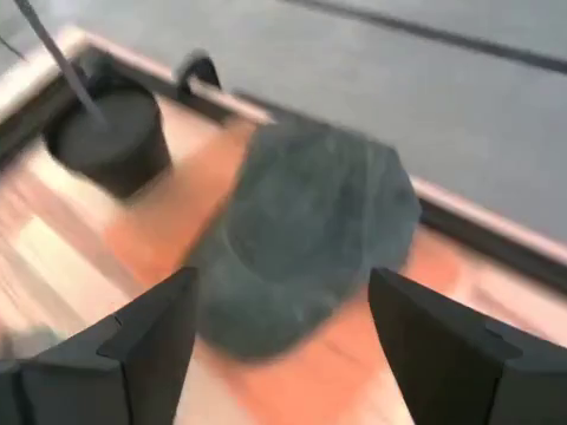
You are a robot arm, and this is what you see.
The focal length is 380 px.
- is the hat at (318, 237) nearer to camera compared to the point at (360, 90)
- Yes
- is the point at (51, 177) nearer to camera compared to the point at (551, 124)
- Yes
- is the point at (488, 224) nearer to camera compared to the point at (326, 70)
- Yes
